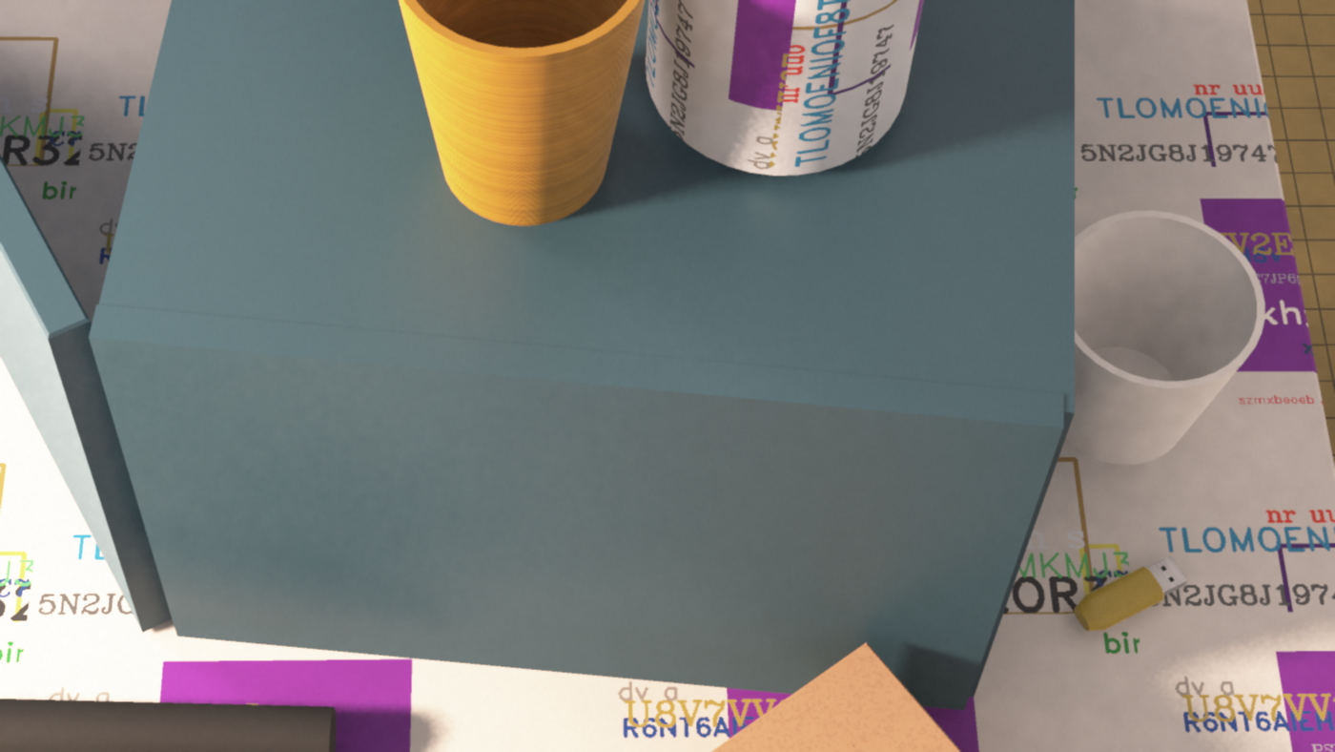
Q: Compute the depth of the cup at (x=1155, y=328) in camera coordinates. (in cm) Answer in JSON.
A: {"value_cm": 101.8}
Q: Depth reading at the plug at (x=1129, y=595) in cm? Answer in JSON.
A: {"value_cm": 96.7}
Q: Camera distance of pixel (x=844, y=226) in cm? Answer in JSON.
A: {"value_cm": 80.2}
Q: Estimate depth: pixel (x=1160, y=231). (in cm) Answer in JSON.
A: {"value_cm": 97.8}
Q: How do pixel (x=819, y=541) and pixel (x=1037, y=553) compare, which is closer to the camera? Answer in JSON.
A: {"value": "pixel (x=819, y=541)"}
